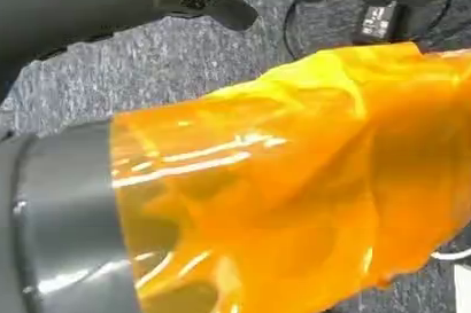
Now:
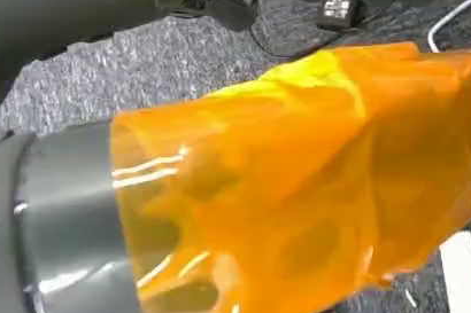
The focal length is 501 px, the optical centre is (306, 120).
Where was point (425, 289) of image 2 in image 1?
out of view
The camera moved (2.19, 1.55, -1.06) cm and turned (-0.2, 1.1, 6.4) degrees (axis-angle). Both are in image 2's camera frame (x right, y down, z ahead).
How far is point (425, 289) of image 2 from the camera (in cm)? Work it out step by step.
Match in image 1: out of view, so can't triangulate
Depth by eye ~ 58.0 cm
